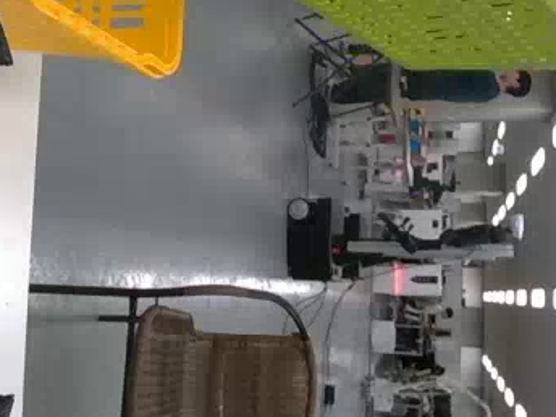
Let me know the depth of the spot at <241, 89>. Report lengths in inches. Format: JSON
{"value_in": 141.0}

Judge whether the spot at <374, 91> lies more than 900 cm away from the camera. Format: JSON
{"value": false}

